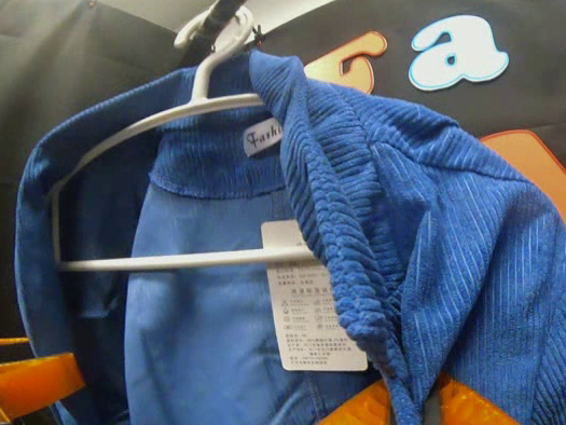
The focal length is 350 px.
[request] The point at (524, 414) to the paper tag @ (314, 315), how far?
[reply] 124 mm
[request] The point at (498, 342) to the point at (337, 178), how far?
[reply] 108 mm
[request] The point at (161, 367) to the point at (486, 31), how far?
[reply] 945 mm
[request] The point at (252, 215) to the point at (162, 328), how far?
[reply] 98 mm
[request] the depth at the point at (252, 215)?
[reply] 201 mm
[request] The point at (524, 414) is how far from the camera?
[reply] 100 mm
[request] Please report the distance between the lens and the paper tag @ (314, 315).
[reply] 183 mm
